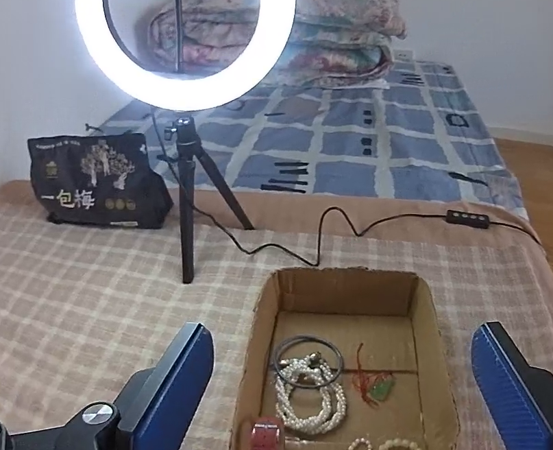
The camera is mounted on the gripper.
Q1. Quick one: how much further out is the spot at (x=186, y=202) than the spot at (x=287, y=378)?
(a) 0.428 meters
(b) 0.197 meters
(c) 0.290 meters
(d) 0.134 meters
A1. (d)

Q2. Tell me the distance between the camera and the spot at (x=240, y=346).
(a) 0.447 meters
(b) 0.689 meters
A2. (a)

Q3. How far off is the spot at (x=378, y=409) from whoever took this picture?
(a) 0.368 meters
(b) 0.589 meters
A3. (a)

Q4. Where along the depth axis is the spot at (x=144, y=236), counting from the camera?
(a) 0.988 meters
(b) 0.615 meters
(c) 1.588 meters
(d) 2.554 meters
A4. (b)

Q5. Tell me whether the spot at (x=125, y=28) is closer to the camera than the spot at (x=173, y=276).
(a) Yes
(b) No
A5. (b)

